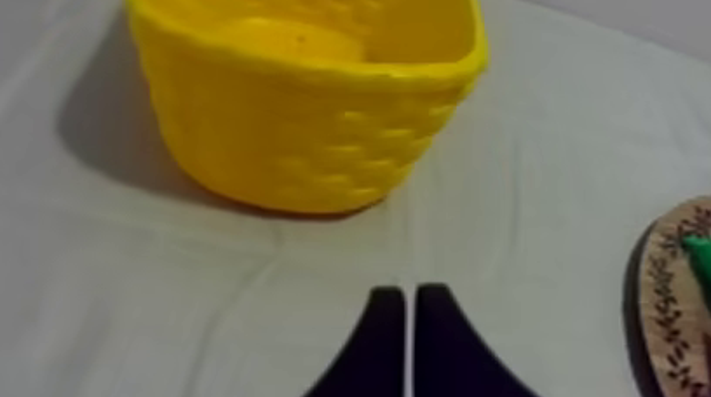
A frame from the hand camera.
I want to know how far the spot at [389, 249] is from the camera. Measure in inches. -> Its depth is about 15.5 inches.
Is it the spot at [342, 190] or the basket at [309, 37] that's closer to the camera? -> Going with the spot at [342, 190].
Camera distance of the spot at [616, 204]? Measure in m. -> That's 0.474 metres.
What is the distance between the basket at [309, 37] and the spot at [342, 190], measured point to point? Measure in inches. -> approx 8.1 inches
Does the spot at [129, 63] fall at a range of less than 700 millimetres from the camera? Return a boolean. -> True
